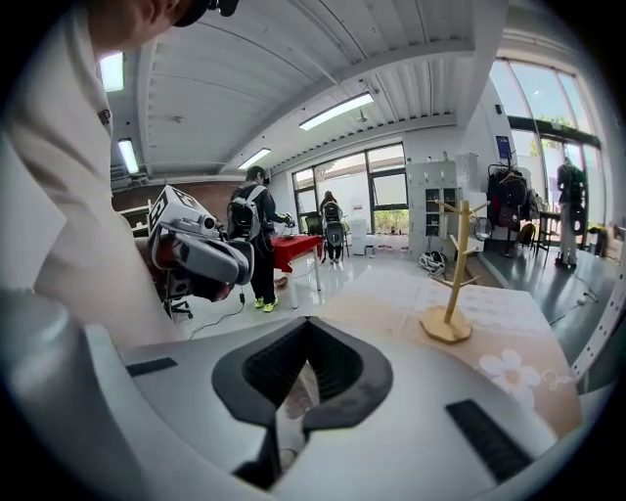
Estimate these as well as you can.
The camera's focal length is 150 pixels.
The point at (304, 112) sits 2.0 m from the camera.
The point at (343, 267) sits 2.8 m from the camera.
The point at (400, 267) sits 2.4 m from the camera.
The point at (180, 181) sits 2.9 m from the camera.
